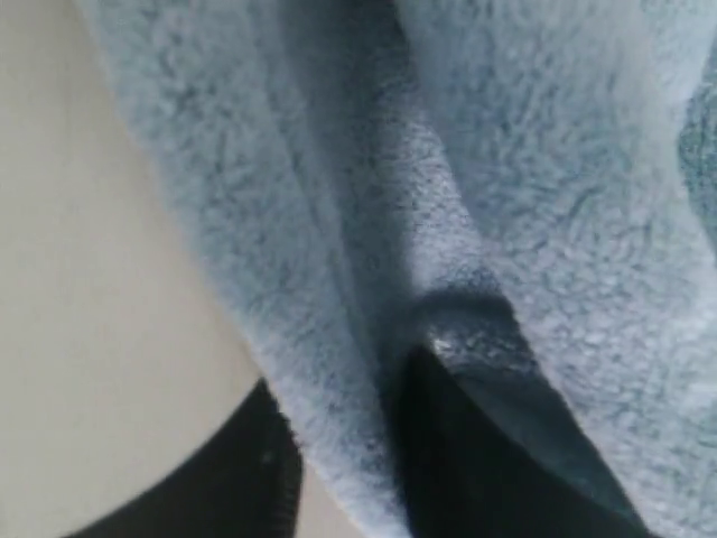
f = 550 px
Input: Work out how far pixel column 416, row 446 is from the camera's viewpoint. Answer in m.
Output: 0.097
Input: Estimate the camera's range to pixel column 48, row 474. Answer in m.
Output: 0.125
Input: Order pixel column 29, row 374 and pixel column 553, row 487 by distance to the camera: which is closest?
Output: pixel column 553, row 487
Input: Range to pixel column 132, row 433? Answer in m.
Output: 0.126
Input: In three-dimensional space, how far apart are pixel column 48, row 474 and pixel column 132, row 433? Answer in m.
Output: 0.021
